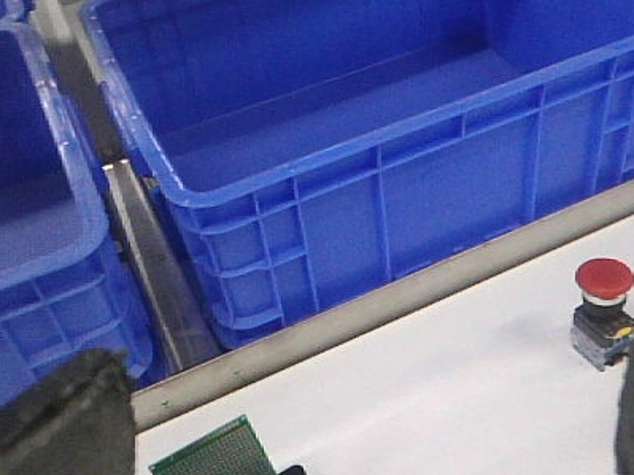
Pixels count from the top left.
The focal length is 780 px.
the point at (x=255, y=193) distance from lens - 508 millimeters
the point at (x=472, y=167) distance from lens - 587 millimeters
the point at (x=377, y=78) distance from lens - 845 millimeters
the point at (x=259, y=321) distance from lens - 595 millimeters
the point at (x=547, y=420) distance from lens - 533 millimeters
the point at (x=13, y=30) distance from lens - 683 millimeters
